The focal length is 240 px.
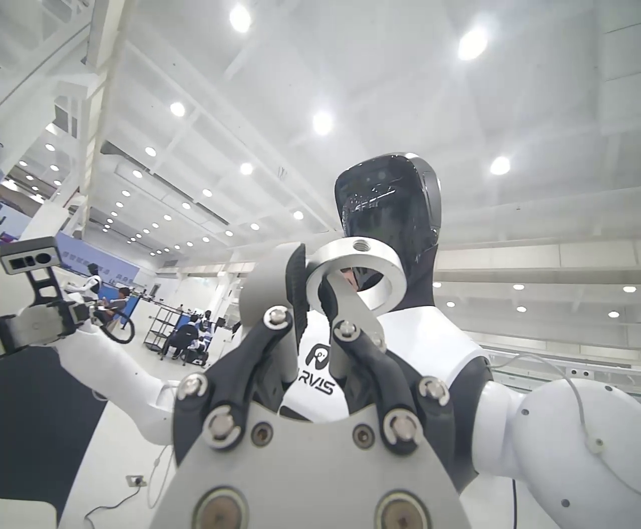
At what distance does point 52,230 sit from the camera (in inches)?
207.79

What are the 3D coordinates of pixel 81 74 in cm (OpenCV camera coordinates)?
(-391.2, -328.2, 359.4)

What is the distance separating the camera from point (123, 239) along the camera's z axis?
705.9 centimetres

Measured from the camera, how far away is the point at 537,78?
3.021 metres

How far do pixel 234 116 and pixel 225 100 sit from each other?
11.72 inches

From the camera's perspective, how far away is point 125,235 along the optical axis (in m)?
7.157

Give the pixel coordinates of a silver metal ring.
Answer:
(387, 286)

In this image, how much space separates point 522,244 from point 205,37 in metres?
7.131

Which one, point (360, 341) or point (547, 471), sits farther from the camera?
point (547, 471)

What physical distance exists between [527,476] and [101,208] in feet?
31.530

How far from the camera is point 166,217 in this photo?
7.254 metres

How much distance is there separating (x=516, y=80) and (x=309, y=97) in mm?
3112

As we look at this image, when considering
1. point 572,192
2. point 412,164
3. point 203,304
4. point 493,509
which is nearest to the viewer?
point 412,164

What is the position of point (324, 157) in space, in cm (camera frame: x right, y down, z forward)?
(25.5, -224.4, 481.0)

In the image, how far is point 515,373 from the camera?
6.186 metres

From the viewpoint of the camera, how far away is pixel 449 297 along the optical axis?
6338 mm

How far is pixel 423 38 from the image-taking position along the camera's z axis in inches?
119.44

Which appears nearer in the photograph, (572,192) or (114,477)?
(114,477)
